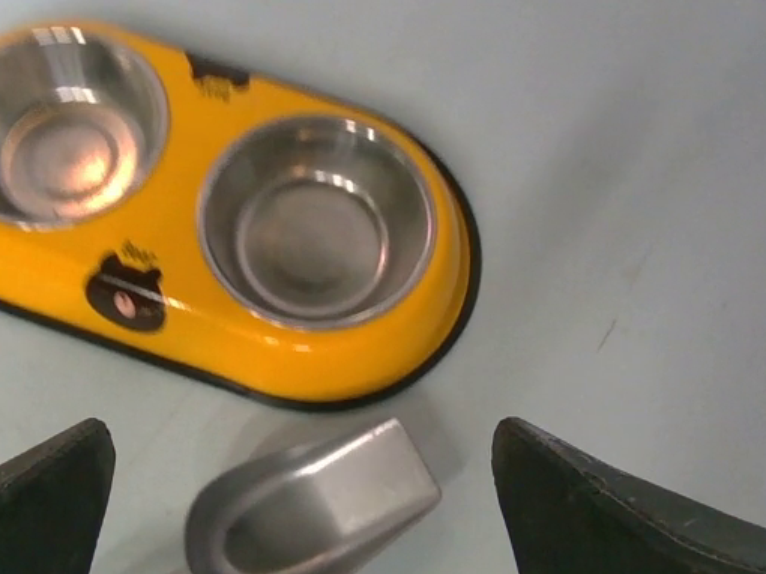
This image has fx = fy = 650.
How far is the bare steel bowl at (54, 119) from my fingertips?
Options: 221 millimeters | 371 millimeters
371 millimeters
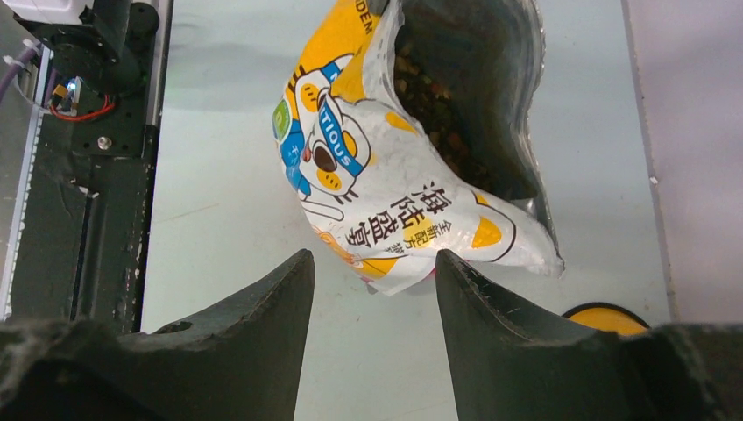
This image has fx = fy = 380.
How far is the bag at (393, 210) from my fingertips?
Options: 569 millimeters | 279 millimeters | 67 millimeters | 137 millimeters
137 millimeters
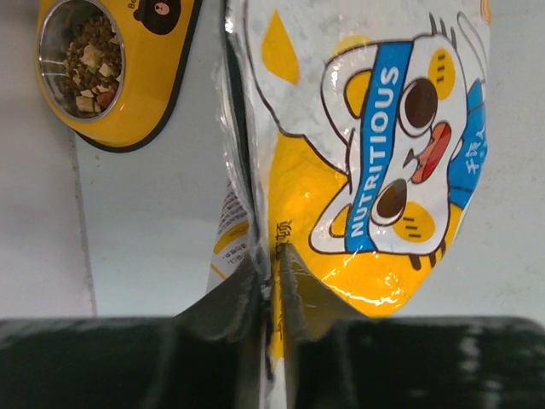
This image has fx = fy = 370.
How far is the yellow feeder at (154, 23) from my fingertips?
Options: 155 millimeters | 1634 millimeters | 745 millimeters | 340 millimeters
340 millimeters
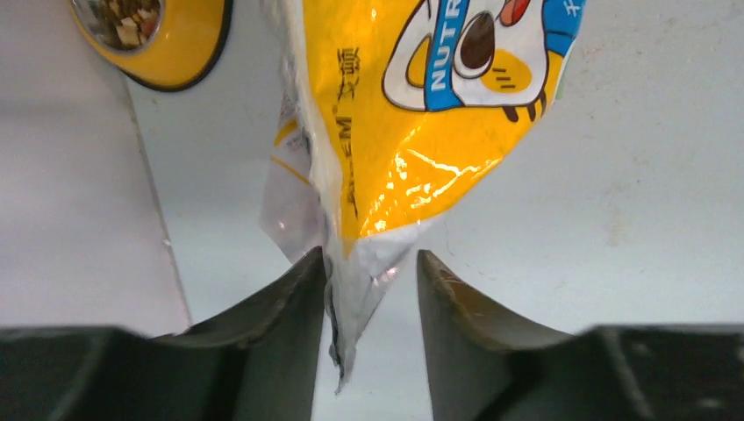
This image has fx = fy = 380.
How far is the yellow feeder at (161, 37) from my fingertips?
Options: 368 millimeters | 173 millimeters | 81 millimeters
368 millimeters
